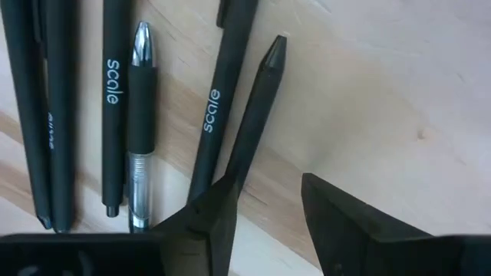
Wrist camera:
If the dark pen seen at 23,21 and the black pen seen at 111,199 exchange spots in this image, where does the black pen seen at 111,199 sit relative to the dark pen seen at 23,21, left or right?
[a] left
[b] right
[a] left

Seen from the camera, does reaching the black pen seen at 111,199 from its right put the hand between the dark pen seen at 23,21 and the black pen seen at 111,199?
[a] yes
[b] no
[b] no

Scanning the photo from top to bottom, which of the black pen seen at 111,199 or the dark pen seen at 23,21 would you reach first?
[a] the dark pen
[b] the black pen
[a] the dark pen

